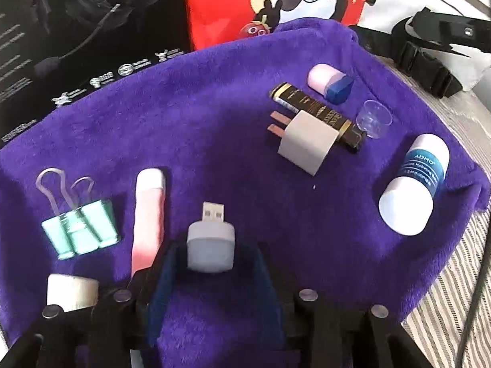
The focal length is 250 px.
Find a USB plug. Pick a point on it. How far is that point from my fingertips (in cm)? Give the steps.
Where the fingertips would meet: pixel (214, 250), depth ≈ 13.1 cm
USB plug: pixel (211, 241), depth ≈ 11.1 cm
Ahead = object depth − fingertip depth = 11.1 − 13.1 = -2.0 cm
Right of the fingertips ≈ -0.1 cm
Down from the fingertips ≈ -0.9 cm
Straight-line distance = √(ahead² + right² + down²) = √((-2.0)² + (-0.1)² + (-0.9)²) = 2.2 cm
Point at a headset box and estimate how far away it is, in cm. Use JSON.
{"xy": [59, 9], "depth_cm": 11.2}
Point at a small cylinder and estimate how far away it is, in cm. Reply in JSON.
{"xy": [71, 293], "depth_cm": 9.4}
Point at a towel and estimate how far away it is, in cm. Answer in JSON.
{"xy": [203, 125], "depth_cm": 16.7}
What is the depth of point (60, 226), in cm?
11.7
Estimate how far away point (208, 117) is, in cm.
17.1
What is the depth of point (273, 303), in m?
0.076
